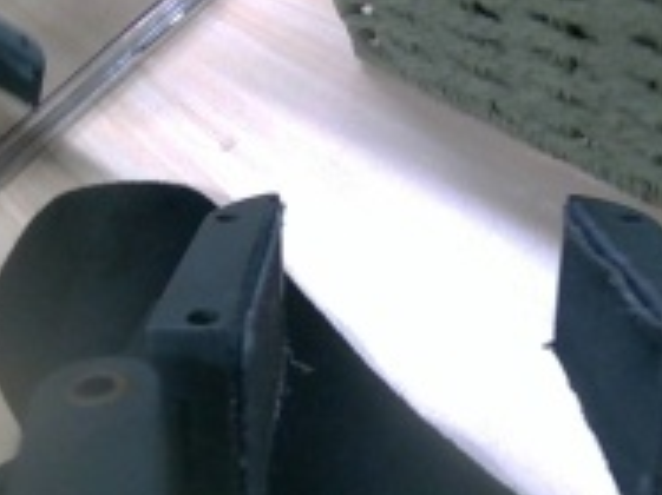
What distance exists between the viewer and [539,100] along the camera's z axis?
19.0 centimetres

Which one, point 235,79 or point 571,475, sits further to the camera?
point 235,79

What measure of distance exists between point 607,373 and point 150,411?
0.052 m

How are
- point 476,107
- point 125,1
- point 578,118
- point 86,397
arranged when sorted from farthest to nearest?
point 125,1 → point 476,107 → point 578,118 → point 86,397

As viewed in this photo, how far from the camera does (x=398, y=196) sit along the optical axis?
0.717 ft

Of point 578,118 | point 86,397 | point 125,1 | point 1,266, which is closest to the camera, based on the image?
point 86,397

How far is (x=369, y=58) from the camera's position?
0.811 feet

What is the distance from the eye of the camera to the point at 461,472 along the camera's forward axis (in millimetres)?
168

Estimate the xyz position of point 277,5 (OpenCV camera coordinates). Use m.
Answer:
(-0.020, -0.093, 0.289)

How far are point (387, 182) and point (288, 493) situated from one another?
91mm

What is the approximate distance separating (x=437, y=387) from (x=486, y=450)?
19mm

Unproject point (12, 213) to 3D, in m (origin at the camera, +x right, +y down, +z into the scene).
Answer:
(-0.114, -0.012, 0.279)

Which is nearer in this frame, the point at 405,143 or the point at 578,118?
the point at 578,118

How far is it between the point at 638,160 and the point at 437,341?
0.065 metres

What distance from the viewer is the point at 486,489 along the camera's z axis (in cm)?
16.5

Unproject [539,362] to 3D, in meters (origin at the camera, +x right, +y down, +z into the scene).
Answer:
(0.048, 0.026, 0.177)

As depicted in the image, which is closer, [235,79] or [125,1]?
[235,79]

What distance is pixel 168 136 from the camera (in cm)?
27.0

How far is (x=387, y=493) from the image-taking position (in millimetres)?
170

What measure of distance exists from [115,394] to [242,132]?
197 millimetres

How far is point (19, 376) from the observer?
0.733 ft

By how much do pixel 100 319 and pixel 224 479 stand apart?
15.5 centimetres

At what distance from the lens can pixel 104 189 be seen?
0.249 meters
